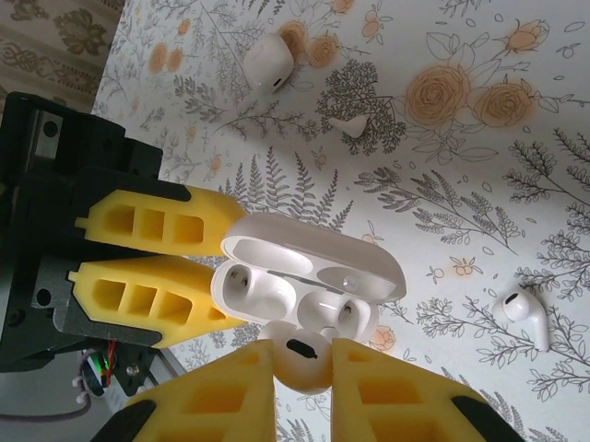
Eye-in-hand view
Q1. What's the depth to the spot at pixel (289,31)? No need to be exact.
A1. 315 millimeters or so.

Q2. What's the distance between the spot at pixel (412,14) and the spot at pixel (321,335)? No need to be exact.
A2. Close to 243 millimeters.

Q3. what is distance of the spot at pixel (412,14) to the camera
No need to be exact.
A3. Around 246 millimeters.

Q4. From the viewpoint of this shot, is the spot at pixel (414,246) under 100 millimeters away?
A4. no

Q5. At what distance from the camera does the spot at pixel (321,335) appear? No need to be exact.
A5. Maybe 90 millimeters.

Q6. Pick the farther one: the spot at pixel (514,332) or the spot at pixel (218,411).
A6. The spot at pixel (514,332) is more distant.

Q7. Find the distance between the spot at pixel (448,32) and the camera. No need to be exact.
A7. The depth is 230 millimeters.

